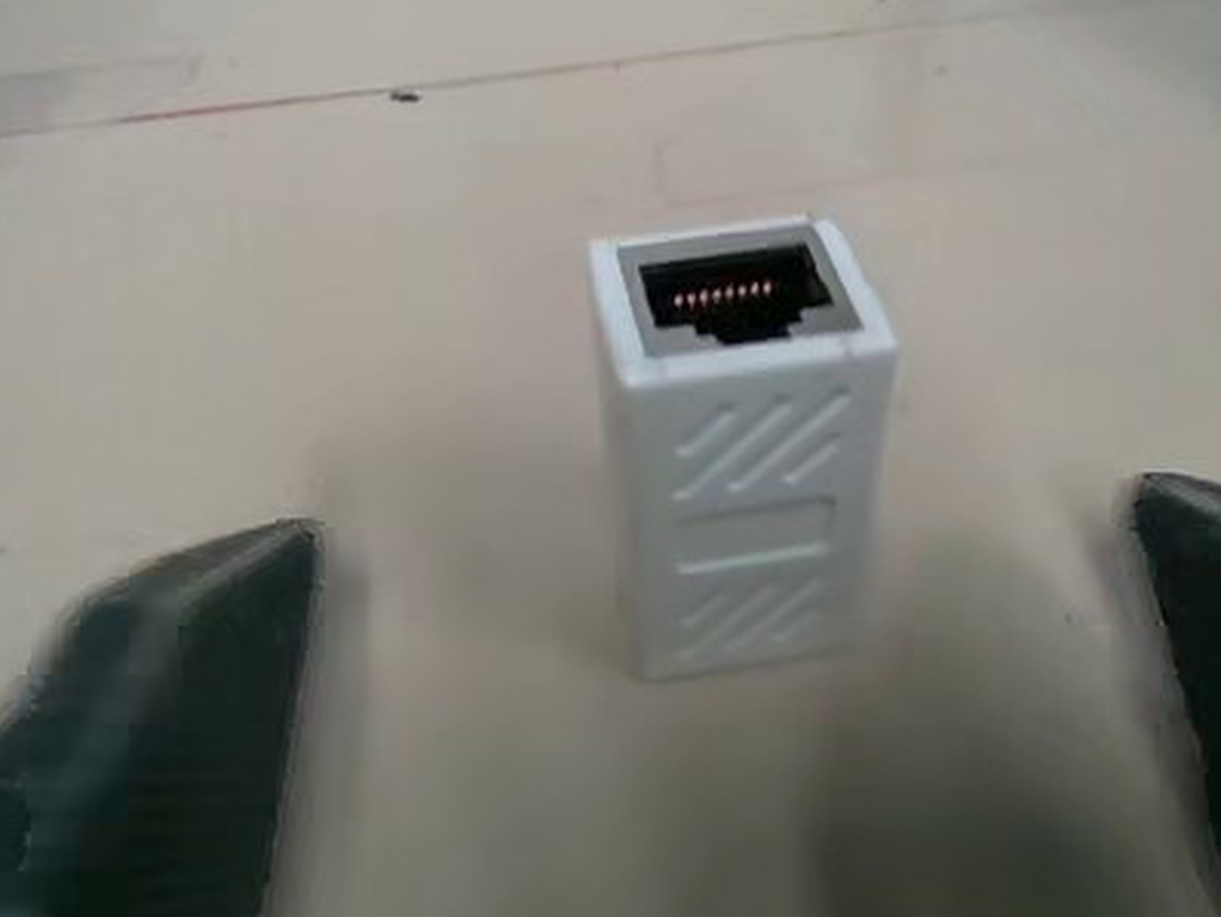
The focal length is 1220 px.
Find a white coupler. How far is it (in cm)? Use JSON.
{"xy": [740, 446], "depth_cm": 9.0}
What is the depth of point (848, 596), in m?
0.099
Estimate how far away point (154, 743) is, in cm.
6.7
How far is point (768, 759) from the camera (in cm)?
9.6
